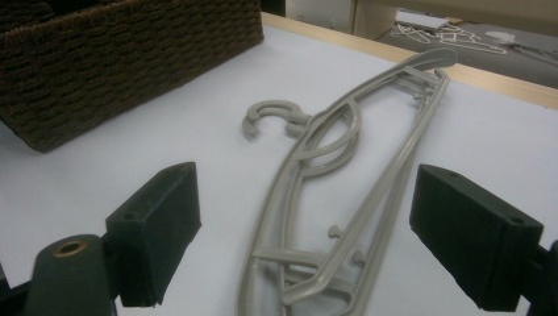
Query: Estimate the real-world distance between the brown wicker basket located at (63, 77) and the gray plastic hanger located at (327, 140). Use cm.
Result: Estimated: 29.5 cm.
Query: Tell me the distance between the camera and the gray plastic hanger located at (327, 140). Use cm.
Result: Approximately 31.8 cm.
